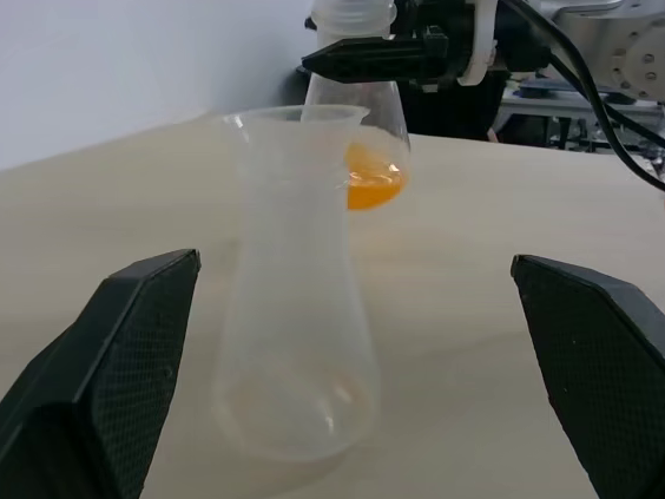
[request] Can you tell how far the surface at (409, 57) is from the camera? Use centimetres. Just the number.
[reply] 24.3
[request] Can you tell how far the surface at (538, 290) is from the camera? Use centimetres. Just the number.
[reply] 9.2
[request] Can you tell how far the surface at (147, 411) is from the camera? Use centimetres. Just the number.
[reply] 7.2
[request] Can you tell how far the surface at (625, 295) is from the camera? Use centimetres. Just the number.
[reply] 7.1
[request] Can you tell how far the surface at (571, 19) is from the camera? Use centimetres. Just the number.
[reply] 25.7
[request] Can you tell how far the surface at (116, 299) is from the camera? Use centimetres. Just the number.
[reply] 7.0
